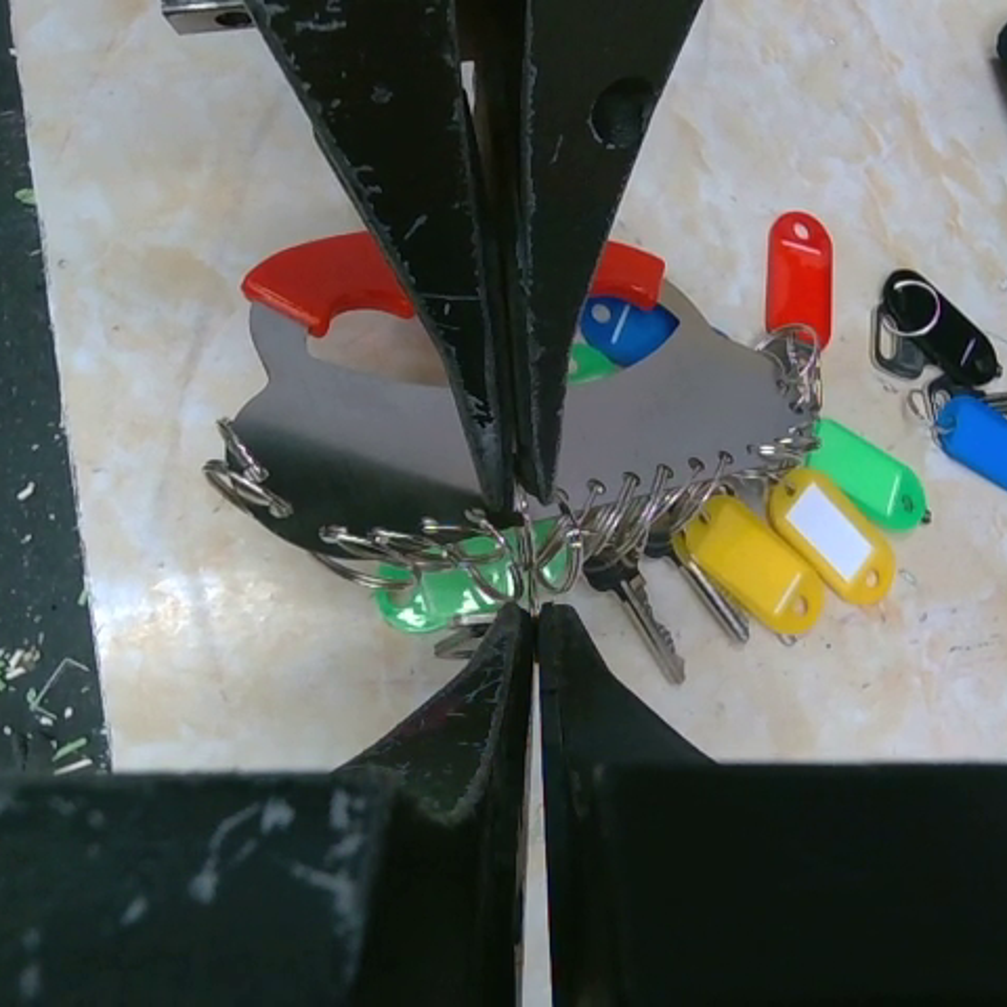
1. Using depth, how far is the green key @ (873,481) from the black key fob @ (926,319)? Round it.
0.06 m
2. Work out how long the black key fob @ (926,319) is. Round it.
0.05 m
